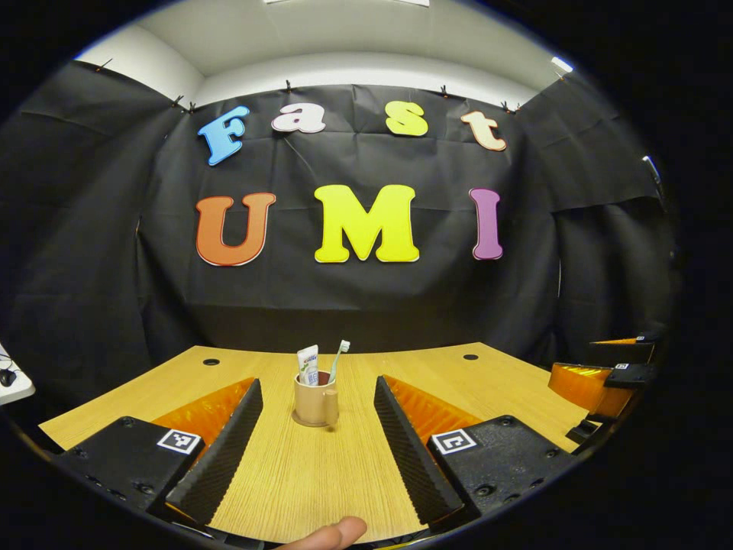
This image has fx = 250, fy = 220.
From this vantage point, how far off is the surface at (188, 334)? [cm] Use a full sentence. The surface at (188, 334) is at a depth of 66.5 centimeters.
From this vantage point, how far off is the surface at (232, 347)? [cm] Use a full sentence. The surface at (232, 347) is at a depth of 70.7 centimeters.
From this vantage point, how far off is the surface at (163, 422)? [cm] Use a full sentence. The surface at (163, 422) is at a depth of 5.9 centimeters.
